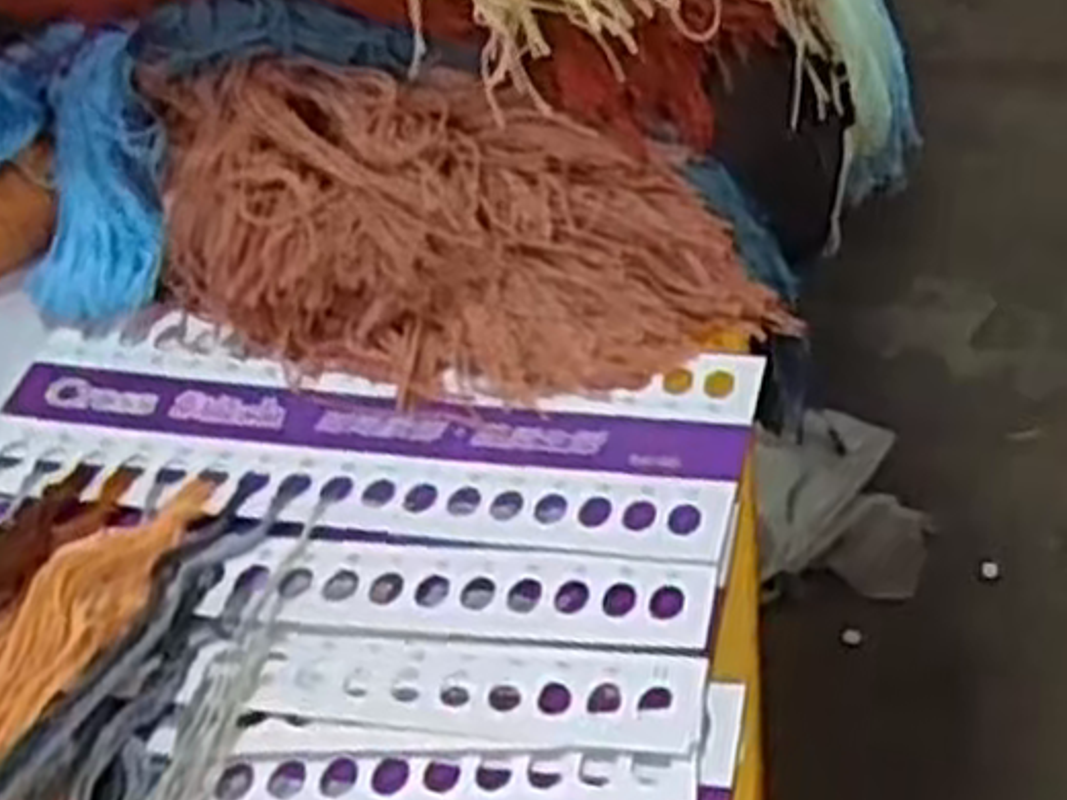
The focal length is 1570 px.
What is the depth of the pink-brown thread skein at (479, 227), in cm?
51.2
